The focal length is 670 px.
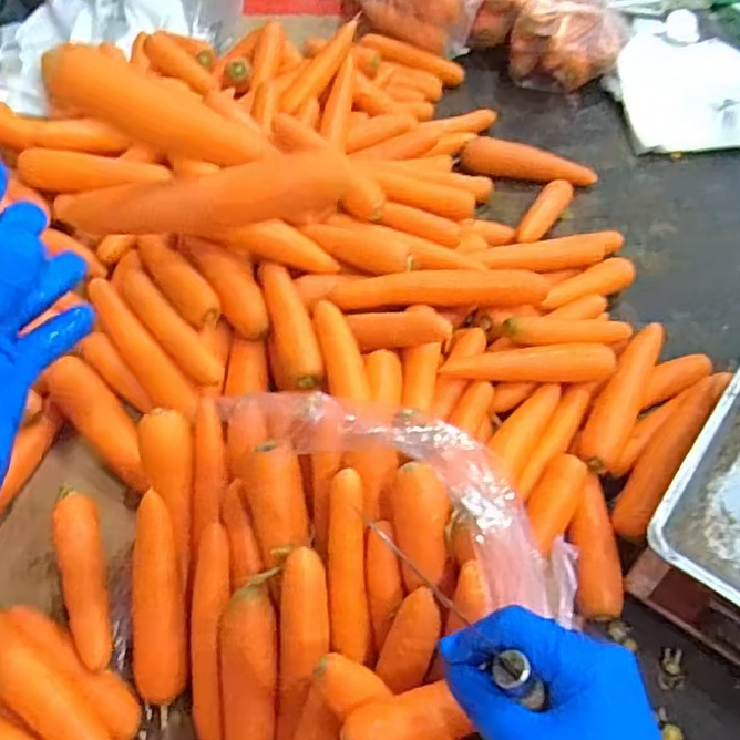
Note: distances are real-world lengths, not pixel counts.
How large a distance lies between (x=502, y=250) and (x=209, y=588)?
1.466 ft

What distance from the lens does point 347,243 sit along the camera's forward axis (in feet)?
2.099

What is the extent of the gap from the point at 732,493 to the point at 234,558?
371 millimetres

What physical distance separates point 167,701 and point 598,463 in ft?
1.245

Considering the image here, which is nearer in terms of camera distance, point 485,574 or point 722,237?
point 485,574

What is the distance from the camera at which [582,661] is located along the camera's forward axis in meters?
0.297

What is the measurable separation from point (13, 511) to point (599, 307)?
1.861ft

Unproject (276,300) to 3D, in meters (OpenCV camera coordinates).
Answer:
(-0.086, -0.064, 0.614)

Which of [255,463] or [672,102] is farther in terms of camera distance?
[672,102]

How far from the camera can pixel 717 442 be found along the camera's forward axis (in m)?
0.508

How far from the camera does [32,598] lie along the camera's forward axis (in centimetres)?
53.8

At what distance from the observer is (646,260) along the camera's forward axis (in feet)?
2.467

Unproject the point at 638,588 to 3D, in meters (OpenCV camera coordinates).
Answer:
(0.208, 0.169, 0.518)

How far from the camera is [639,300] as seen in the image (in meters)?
0.730

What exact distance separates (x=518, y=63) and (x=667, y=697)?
0.788 metres

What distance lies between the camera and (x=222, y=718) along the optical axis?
453 mm

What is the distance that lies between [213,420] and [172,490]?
0.201 feet

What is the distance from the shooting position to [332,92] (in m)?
0.763

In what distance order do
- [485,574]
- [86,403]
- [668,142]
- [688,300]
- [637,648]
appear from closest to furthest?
[485,574] < [637,648] < [86,403] < [688,300] < [668,142]

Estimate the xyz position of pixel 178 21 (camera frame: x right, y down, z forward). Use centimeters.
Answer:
(-27.8, -50.6, 97.2)

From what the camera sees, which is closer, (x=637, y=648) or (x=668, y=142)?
(x=637, y=648)

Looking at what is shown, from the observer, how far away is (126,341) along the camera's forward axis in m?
0.615

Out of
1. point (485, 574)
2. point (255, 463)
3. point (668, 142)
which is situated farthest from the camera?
point (668, 142)
